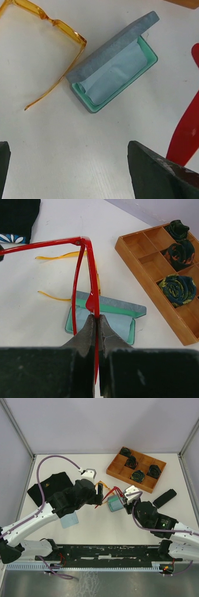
Along the gripper's axis, how far is the case at column 114, row 64 ahead of the jaws?
1. 43.8 cm
2. 24.9 cm
2
Gripper aimed at the orange-yellow sunglasses at column 47, row 18, within 2.9 cm?
1. Yes
2. No
2
Align with the case at column 114, row 64: left or right?
1. right
2. left
1
What is the projected distance from the fingertips to the orange-yellow sunglasses at column 47, row 18 along the approach direction?
1. 28.5 cm
2. 18.9 cm
3. 12.6 cm
1
